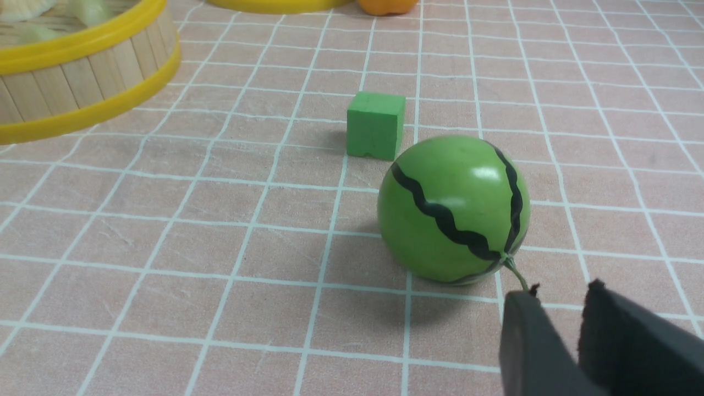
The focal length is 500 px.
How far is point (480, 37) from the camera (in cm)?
50.4
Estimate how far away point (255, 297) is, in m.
0.27
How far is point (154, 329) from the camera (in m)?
0.25
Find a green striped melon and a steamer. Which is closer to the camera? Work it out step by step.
Green striped melon: at (454, 209), depth ~ 22.3 cm
Steamer: at (71, 76), depth ~ 35.9 cm
Compare the depths: 22.3 < 35.9
Closer: green striped melon
